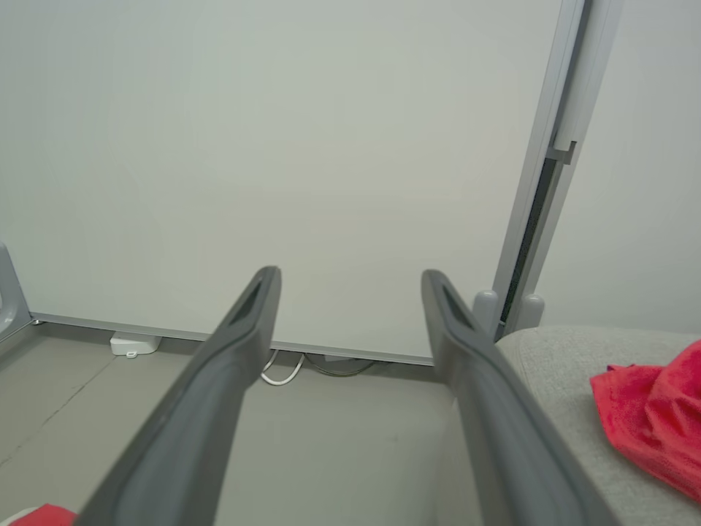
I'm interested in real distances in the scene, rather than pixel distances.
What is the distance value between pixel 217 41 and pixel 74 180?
35.8cm

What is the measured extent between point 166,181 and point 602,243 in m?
0.733

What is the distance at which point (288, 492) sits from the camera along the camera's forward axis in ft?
1.747

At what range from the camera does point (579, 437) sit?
0.239 metres

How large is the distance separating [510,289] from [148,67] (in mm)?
692

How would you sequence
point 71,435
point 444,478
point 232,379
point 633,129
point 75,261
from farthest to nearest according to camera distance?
1. point 75,261
2. point 71,435
3. point 633,129
4. point 444,478
5. point 232,379

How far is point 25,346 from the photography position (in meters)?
0.774

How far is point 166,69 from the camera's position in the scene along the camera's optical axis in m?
0.526

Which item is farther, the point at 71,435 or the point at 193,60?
the point at 71,435

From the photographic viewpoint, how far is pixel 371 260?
629 millimetres

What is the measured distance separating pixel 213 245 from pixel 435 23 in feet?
1.624

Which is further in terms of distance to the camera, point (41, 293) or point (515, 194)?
point (41, 293)

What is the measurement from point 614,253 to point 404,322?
37.4 cm

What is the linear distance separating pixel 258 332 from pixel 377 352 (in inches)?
25.84

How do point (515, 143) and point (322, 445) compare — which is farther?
point (322, 445)

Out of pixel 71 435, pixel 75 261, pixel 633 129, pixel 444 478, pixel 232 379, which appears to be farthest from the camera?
pixel 75 261

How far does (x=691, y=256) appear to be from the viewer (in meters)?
0.563

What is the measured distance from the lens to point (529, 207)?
565mm

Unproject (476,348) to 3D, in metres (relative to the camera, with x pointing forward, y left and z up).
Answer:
(0.077, -0.027, -0.019)

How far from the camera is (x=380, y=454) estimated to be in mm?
599

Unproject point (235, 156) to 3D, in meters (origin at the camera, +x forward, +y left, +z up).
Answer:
(0.572, 0.185, 0.170)

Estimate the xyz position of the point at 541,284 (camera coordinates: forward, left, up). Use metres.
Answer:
(0.620, -0.334, -0.038)

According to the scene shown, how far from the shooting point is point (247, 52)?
506 millimetres
